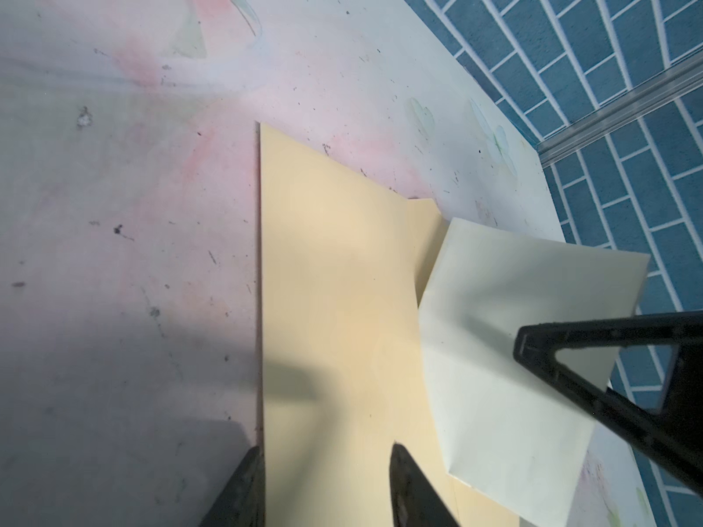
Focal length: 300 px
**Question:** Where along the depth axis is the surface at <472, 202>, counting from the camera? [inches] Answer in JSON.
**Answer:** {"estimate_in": 11.7}

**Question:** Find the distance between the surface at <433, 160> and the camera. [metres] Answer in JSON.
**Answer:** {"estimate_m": 0.266}

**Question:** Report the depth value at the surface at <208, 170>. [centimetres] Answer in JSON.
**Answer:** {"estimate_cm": 11.6}

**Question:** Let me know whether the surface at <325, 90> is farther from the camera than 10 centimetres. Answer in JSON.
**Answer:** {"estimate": true}

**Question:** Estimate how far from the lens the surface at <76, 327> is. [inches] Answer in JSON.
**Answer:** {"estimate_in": 2.9}

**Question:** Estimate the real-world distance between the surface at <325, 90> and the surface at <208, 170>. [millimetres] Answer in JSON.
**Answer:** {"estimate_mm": 106}

